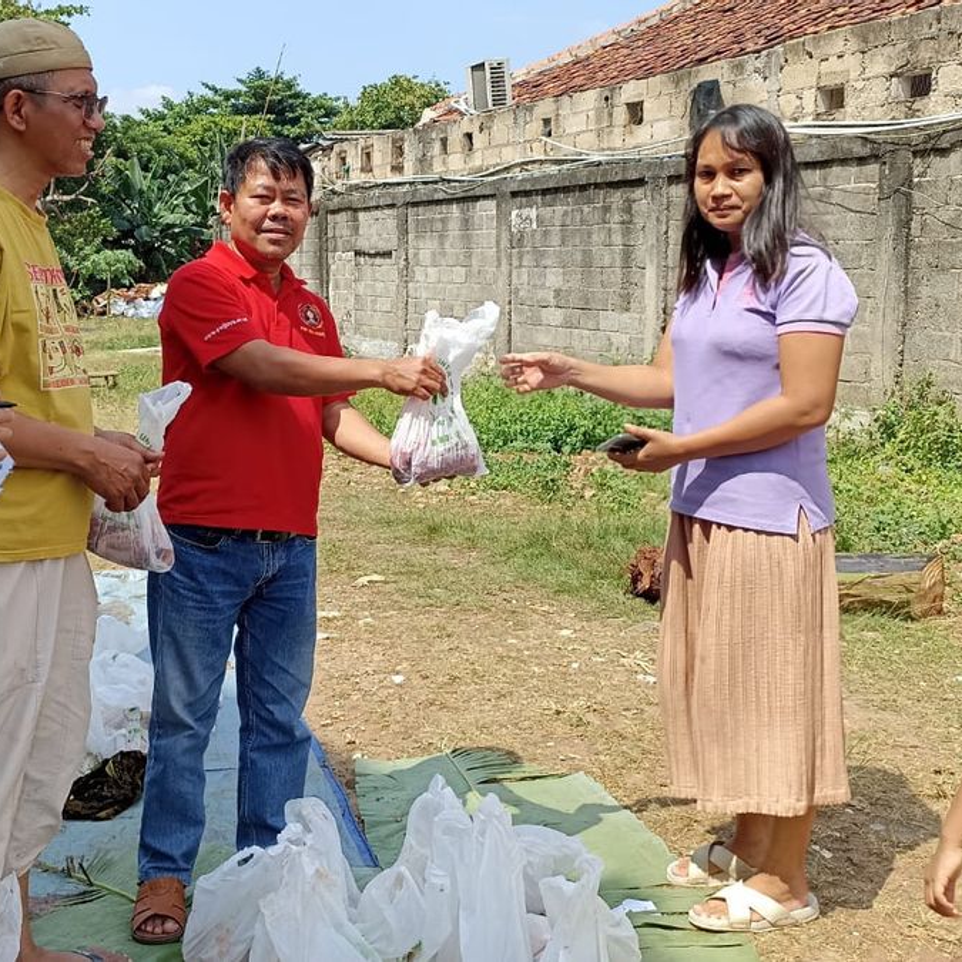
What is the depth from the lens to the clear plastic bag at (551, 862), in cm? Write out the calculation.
Edges: (542, 826), (542, 914)
Physical size across the view ≈ 19.2 cm
Apparent size = 914 - 826 = 88 px
Focal length ≈ 1330 px
Distance = focal length × physical size / apparent size = 1330 × 19.2 / 88 = 290.2 cm
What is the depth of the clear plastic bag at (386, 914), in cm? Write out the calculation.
Edges: (393, 866), (393, 961)
Physical size across the view ≈ 19.1 cm
Apparent size = 961 - 866 = 95 px
Distance = focal length × physical size / apparent size = 1330 × 19.1 / 95 = 267.4 cm
